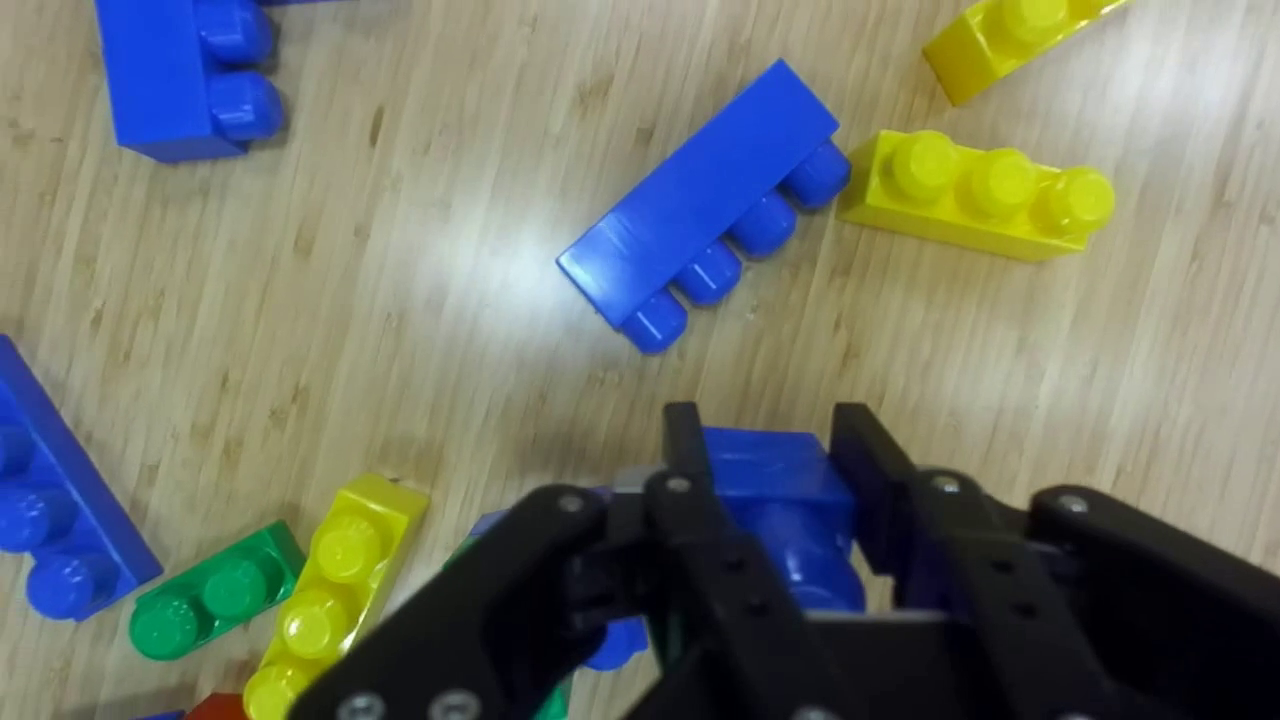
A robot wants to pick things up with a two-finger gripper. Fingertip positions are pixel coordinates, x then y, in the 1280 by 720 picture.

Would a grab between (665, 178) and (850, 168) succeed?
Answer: No

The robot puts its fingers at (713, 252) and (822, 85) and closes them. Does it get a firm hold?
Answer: No

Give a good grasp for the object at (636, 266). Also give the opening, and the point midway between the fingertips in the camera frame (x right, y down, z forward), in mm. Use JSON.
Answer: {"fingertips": [[753, 67], [806, 248]], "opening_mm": 83, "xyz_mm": [63, -92, 327]}

